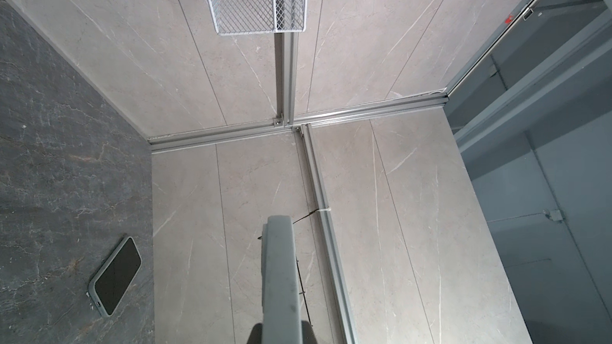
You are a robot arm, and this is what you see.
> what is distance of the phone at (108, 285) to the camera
47.6 cm
